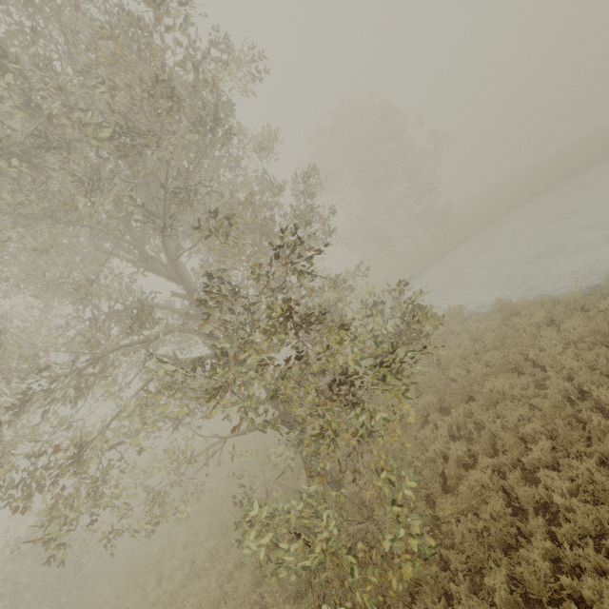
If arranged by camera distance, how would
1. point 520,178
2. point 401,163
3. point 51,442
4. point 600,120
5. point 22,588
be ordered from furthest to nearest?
point 600,120 > point 520,178 > point 401,163 > point 22,588 > point 51,442

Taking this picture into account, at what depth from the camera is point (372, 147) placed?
29.2 m

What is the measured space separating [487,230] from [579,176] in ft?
22.3

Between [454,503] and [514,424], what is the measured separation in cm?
252

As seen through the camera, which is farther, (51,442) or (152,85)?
(51,442)

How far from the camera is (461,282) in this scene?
19219 millimetres

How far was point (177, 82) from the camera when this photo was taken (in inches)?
257

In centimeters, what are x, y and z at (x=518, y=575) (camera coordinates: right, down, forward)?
(328, 416, 468)

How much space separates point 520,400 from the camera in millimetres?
8109

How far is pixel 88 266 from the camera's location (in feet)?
32.7

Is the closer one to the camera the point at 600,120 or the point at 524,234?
the point at 524,234

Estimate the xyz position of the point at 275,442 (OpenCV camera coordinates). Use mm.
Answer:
(-1331, 6308, 13969)

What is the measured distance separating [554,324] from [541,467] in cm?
589

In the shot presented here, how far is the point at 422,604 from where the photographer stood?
5.13 m

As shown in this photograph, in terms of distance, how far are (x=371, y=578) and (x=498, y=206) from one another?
3320 cm

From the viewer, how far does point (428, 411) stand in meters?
9.62

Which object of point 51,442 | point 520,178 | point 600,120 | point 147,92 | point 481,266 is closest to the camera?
point 147,92

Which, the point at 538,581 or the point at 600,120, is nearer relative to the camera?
the point at 538,581

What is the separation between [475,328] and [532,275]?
5.10 metres

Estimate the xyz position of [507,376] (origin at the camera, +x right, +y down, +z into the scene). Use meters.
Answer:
(5.79, 2.05, 8.68)

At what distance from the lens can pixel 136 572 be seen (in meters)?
11.4
